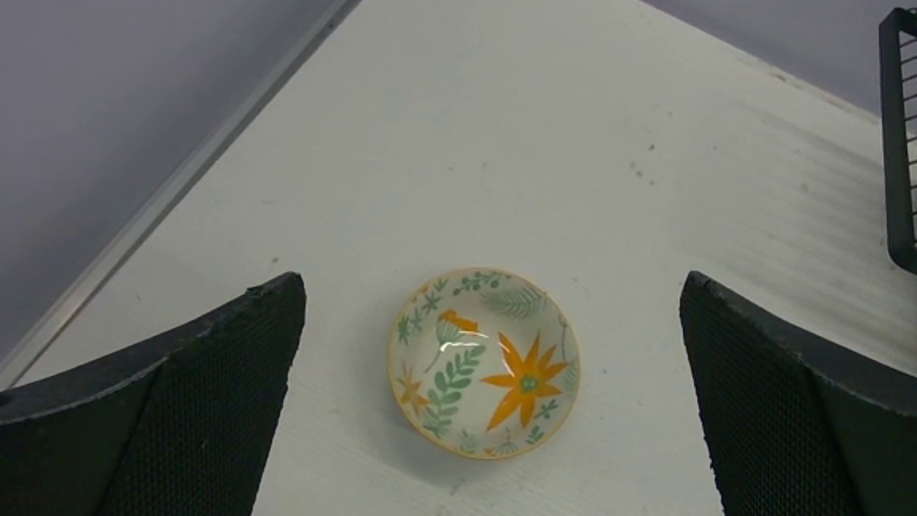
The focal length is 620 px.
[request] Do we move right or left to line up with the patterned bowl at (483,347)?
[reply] The side of the gripper that the patterned bowl at (483,347) is on is the left.
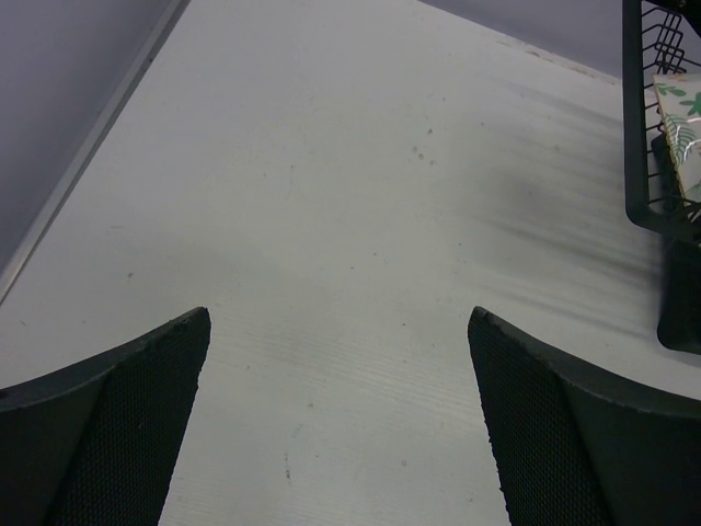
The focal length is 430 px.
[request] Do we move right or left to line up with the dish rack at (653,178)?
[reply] The side of the gripper that the dish rack at (653,178) is on is the right.
